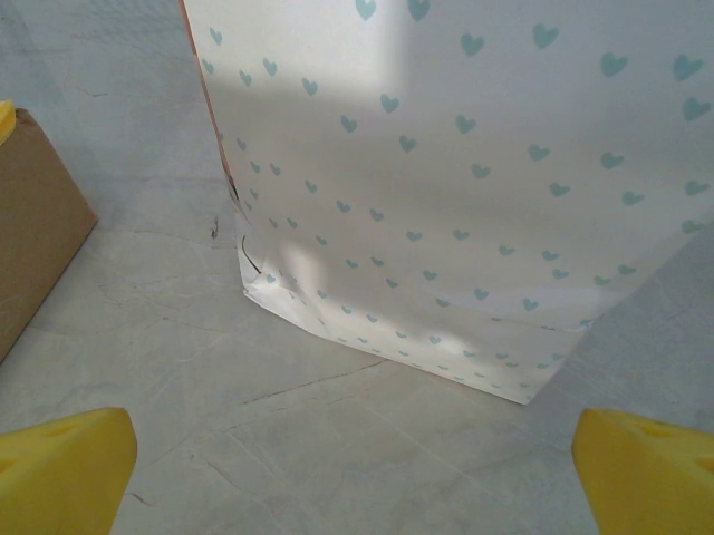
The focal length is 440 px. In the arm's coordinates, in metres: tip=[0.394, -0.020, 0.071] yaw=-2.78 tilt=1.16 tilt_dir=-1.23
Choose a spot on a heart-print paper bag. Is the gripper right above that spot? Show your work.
Heart-print paper bag: at (470, 190)
Spot straight below the gripper: (345, 494)
Gap right in the picture ≈ 0.021 m
Gap up in the picture ≈ 0.036 m
Picture right, in the arm's axes = (cos(yaw), sin(yaw)) = (cos(-2.78), sin(-2.78)) = (-0.935, -0.354)
Picture up, in the arm's axes = (-sin(yaw), cos(yaw)) = (0.354, -0.935)
Move = gap right * picture right + gap up * picture up = 0.021 * (-0.935, -0.354) + 0.036 * (0.354, -0.935) = (-0.007, -0.041) m
Goal = tip + move = (0.394, -0.020) + (-0.007, -0.041) = (0.387, -0.061) m
Distance to move = sqrt((-0.007)^2 + (-0.041)^2) = 0.042 m
Lined up (within 0.02 m)? 0.042 >= 0.02, so no
